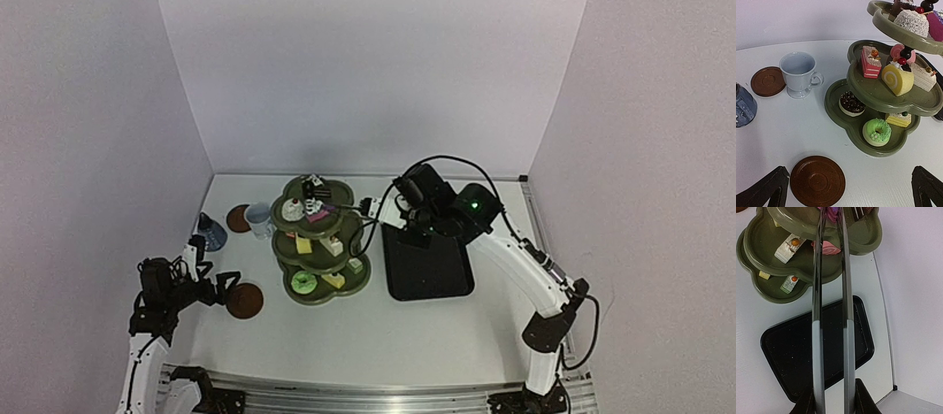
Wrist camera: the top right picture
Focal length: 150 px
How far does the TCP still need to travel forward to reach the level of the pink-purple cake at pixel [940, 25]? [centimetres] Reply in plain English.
Along the gripper's pointing direction, the pink-purple cake at pixel [940, 25] lies ahead of the fingertips by 14.6 centimetres.
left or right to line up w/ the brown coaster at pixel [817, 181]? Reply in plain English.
Relative to the end effector, the brown coaster at pixel [817, 181] falls on the left.
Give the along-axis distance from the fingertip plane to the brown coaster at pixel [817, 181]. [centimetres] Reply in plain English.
The forward distance from the fingertips along the gripper's pointing direction to the brown coaster at pixel [817, 181] is 10.0 centimetres.
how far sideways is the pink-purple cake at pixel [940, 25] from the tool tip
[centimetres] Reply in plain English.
The TCP must translate sideways to align with the pink-purple cake at pixel [940, 25], by 13.7 centimetres right.
